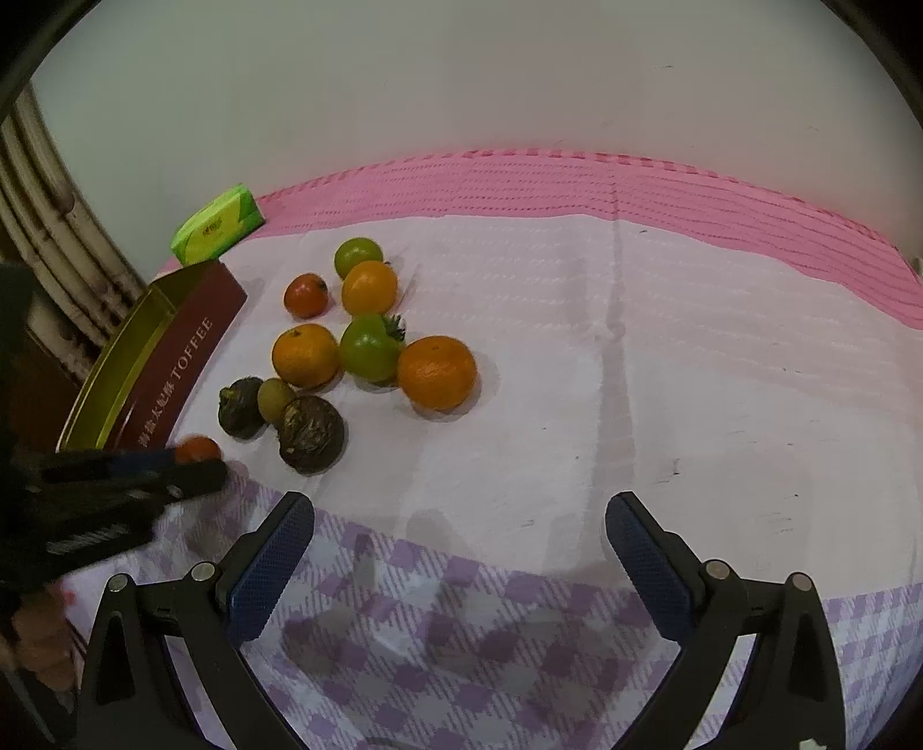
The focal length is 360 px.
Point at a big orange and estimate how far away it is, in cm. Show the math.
Location: (437, 372)
Endpoints: (396, 371), (478, 377)
Size in pixels = √((478 − 396)² + (377 − 371)²) = 82 px
True size ≈ 3.8 cm
Depth = focal length × true size / size in pixels = 360 × 3.8 / 82 = 16.7 cm
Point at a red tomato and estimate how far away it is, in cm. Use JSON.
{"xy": [199, 449], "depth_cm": 15.0}
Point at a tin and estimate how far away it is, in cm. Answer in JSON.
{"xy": [173, 370], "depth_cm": 21.6}
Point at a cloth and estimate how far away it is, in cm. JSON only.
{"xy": [635, 375], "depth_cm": 16.2}
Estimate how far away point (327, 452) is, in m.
0.162
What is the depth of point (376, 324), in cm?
17.6
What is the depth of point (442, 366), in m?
0.156
